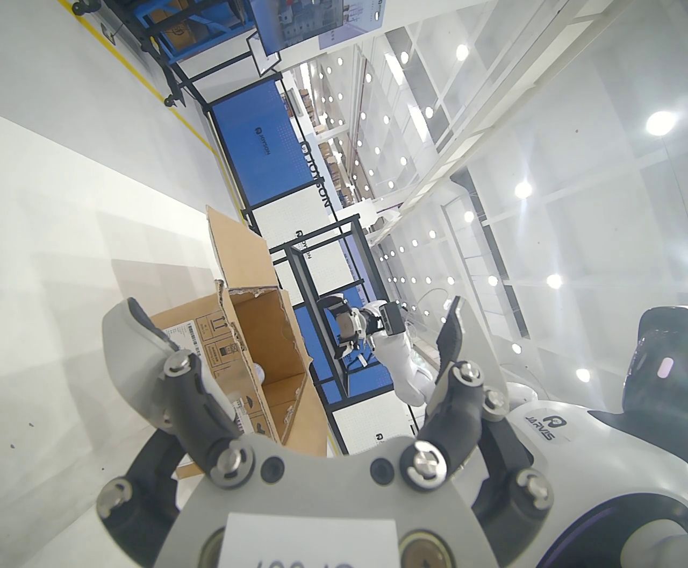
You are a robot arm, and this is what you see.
Where along the depth axis is the blue wall panels @ x=241, y=141, counting from the camera? Round it. 3.4 m
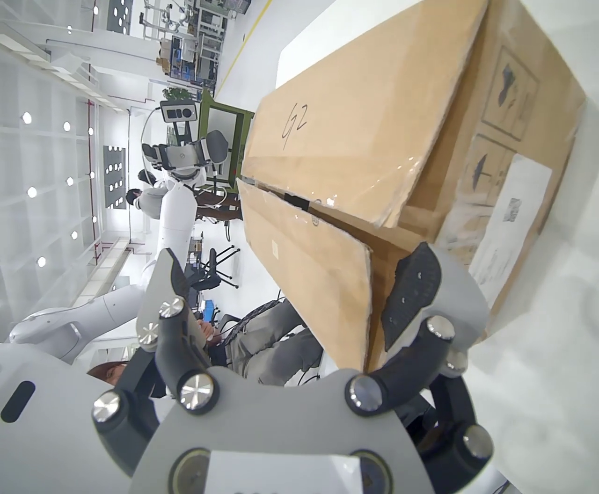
Where along the depth axis is the point at x=270, y=76, counting from the camera? Round it. 2.6 m
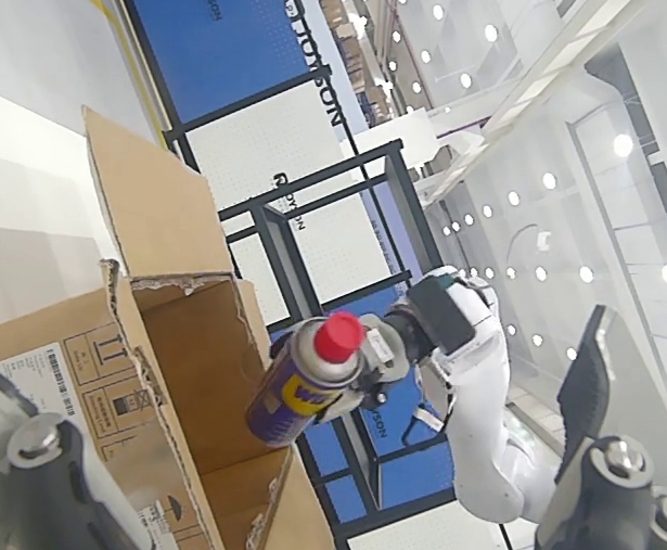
Where along the depth axis is the point at x=279, y=28, counting from the camera? Round it. 3.4 m
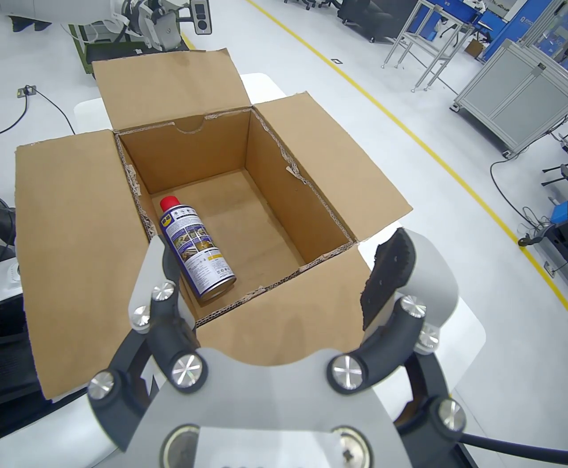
Where along the depth axis is the point at x=471, y=111, counting from the camera? Round it. 2.4 m
